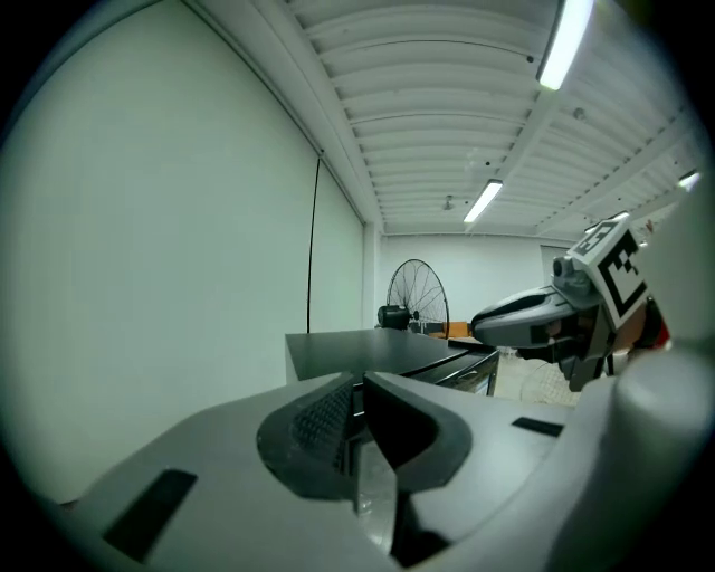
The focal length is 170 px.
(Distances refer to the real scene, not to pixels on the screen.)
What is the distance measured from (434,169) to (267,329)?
2.683 m

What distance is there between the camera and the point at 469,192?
226.9 cm

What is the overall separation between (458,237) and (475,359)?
4.169 m

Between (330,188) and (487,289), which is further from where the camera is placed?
(487,289)

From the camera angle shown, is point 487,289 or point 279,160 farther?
point 487,289

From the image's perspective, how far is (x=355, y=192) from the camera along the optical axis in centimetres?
220.4

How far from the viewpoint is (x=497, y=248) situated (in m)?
3.224

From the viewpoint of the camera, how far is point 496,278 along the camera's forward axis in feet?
10.448

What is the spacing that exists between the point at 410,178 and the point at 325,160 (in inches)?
53.30

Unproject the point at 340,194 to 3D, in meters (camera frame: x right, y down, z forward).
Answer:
(-0.193, -1.198, 2.001)

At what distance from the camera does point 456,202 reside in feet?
8.656

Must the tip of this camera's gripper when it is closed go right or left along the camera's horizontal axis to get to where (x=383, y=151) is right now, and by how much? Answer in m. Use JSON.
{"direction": "right", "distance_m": 0.345}

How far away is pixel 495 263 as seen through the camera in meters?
3.218

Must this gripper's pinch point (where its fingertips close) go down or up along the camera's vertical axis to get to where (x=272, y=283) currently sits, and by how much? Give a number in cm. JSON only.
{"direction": "up", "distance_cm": 8.2}

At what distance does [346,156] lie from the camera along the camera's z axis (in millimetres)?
1569

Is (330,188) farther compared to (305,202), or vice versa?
(330,188)

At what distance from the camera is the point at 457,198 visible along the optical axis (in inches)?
98.33

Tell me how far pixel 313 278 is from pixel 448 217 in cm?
330.5

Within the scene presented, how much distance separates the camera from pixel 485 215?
9.201 ft

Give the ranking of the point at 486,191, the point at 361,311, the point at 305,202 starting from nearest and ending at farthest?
the point at 305,202 < the point at 486,191 < the point at 361,311

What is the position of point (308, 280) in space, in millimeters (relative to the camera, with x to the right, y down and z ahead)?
(-373, -57, 1330)

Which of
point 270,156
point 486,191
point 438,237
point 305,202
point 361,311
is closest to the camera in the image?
point 270,156

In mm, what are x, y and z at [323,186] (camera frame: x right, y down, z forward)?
(-324, -1044, 1554)

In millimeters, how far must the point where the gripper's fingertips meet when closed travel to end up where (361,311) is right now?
2885

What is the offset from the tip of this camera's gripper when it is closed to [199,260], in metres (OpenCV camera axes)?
(-0.629, -0.162, 0.418)

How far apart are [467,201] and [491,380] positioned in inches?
132.34

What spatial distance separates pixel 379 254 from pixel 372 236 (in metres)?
0.520
